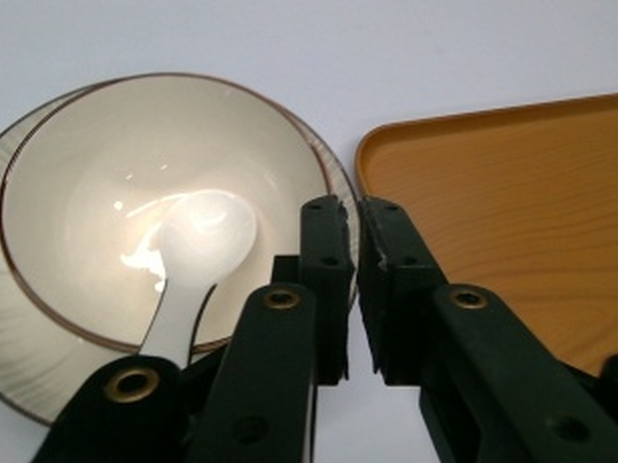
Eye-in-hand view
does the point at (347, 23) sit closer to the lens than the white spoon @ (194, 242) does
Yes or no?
No.
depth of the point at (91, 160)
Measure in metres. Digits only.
0.182
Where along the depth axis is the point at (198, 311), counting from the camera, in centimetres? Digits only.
19.7
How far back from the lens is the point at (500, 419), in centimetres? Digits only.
5.2
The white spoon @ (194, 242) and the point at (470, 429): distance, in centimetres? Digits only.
16.6
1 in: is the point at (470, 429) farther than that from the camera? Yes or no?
Yes.
